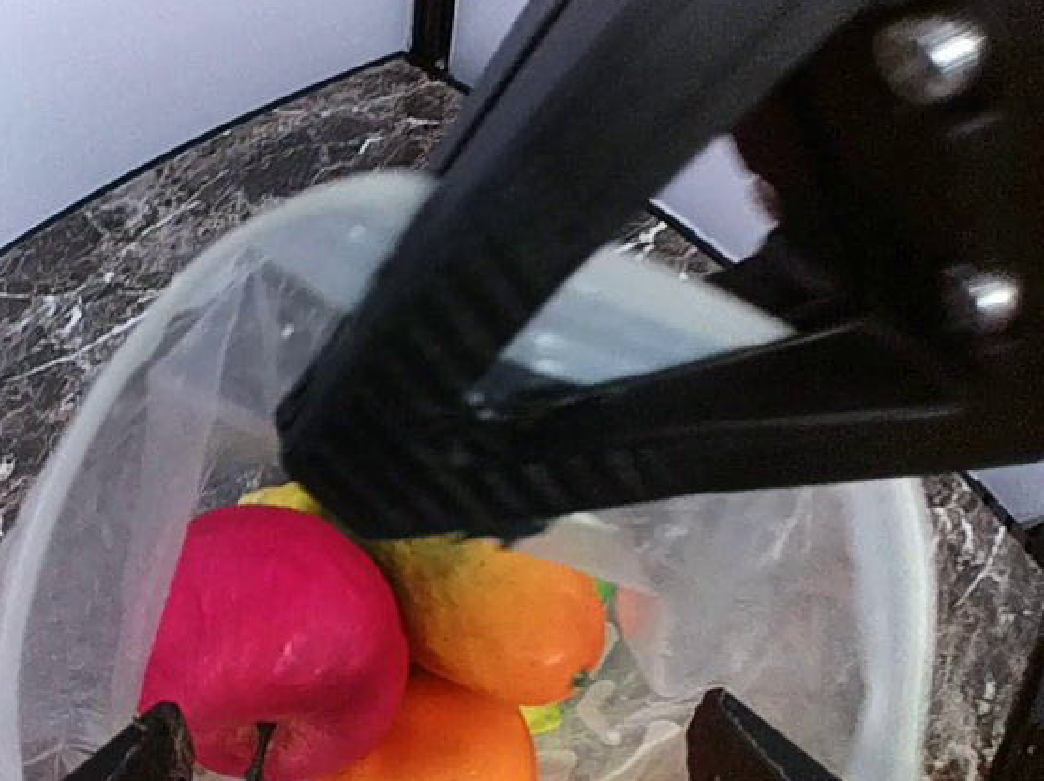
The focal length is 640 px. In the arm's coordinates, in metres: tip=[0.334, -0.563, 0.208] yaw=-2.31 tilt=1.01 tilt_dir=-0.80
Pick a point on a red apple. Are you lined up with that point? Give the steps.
Red apple: pixel (280, 652)
Spot straight below the gripper: (415, 757)
Error right in the picture ≈ -0.033 m
Error up in the picture ≈ 0.021 m
Picture right, in the arm's axes = (cos(yaw), sin(yaw)) = (cos(-2.31), sin(-2.31)) = (-0.674, -0.739)
Picture up, in the arm's axes = (-sin(yaw), cos(yaw)) = (0.739, -0.674)
Move = error right · picture right + error up · picture up = -0.033 · (-0.674, -0.739) + 0.021 · (0.739, -0.674) = (0.038, 0.010) m
New position = tip + move = (0.334, -0.563) + (0.038, 0.010) = (0.372, -0.553) m
Distance to move = √(0.038² + 0.010²) = 0.039 m
Lined up (within 0.02 m)? 0.039 ≥ 0.02, so no
